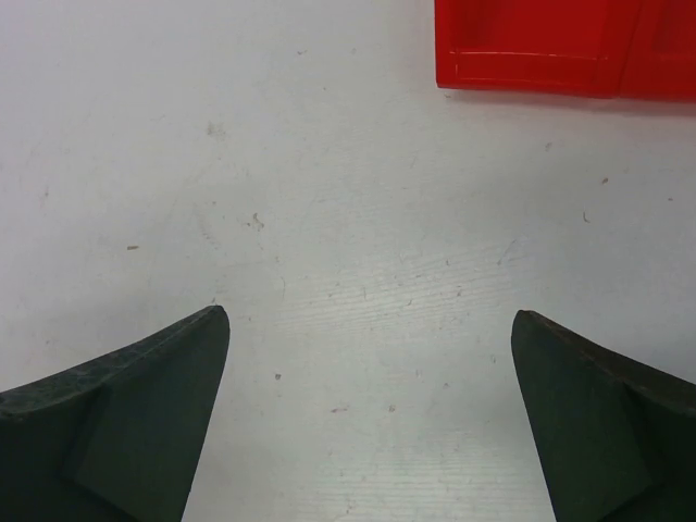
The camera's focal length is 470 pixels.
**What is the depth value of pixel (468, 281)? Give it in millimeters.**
337 millimeters.

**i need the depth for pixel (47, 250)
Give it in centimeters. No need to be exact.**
47 centimeters.

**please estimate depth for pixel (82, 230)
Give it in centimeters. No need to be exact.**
46 centimeters.

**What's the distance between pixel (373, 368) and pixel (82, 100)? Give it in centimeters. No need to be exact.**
40 centimeters.

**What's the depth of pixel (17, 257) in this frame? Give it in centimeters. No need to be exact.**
49 centimeters.

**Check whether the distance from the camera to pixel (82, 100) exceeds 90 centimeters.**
No.

